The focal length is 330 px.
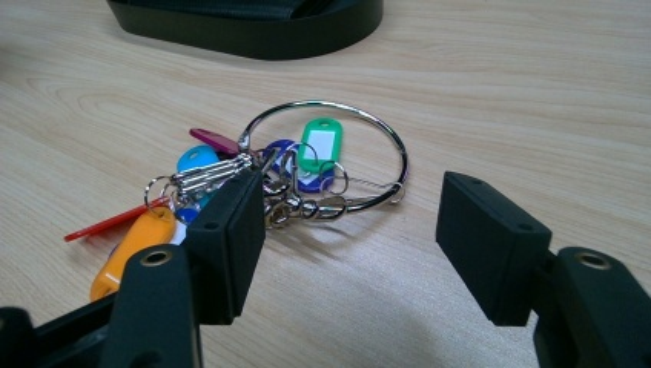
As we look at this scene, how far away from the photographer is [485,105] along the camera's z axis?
198 mm

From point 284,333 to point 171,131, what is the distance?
151mm

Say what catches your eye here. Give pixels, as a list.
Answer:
- big wire ring (384,131)

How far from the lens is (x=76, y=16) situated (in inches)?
14.45

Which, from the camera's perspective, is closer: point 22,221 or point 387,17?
point 22,221

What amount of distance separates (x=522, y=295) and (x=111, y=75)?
1.032ft

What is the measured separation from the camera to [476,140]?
0.179 metres

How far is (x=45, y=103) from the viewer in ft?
0.823

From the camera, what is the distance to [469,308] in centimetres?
12.1

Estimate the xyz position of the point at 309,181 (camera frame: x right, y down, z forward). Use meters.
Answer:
(-0.008, -0.001, 0.163)

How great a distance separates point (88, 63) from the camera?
28.8 centimetres

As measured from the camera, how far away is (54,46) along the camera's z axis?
32.0 cm

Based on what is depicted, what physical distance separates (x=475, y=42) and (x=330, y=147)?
157 millimetres

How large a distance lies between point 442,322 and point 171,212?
120 millimetres

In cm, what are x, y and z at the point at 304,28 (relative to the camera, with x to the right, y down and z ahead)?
(-1.4, -11.2, 23.9)

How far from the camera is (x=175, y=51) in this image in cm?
28.8

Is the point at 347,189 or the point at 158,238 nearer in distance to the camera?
the point at 158,238

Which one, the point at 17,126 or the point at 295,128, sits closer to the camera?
the point at 295,128
